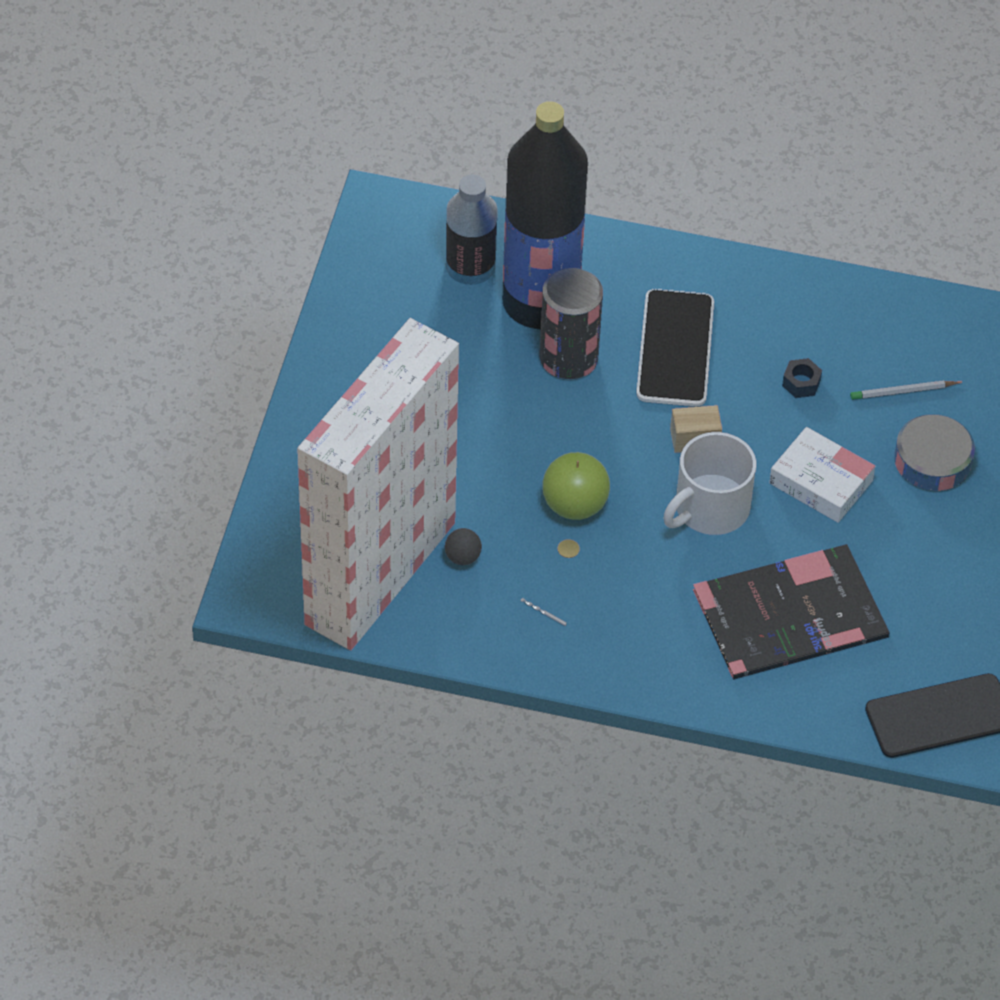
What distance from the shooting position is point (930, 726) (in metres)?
3.581

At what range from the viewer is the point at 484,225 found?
385.7 cm

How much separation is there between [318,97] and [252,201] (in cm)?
22.6

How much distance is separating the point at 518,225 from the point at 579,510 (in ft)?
1.067

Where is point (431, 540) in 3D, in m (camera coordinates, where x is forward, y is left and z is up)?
(3.691, 0.073, -0.043)

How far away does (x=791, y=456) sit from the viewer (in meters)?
3.761

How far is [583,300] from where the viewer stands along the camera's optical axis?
3764 millimetres

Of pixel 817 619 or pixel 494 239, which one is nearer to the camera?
pixel 817 619

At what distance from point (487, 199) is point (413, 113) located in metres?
1.311

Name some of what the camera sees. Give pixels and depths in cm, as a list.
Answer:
- block (693, 424): 377.2 cm
- pencil (901, 389): 384.6 cm

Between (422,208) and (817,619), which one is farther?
(422,208)

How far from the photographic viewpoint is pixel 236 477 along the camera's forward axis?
15.518ft

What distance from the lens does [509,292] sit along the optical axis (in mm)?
3874

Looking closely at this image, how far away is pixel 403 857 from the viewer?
4379 mm

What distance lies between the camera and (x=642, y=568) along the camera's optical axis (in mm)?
3702

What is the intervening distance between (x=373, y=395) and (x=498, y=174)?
5.497ft

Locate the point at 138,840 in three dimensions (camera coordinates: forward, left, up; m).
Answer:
(4.385, 0.458, -0.432)

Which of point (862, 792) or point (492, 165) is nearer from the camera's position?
point (862, 792)
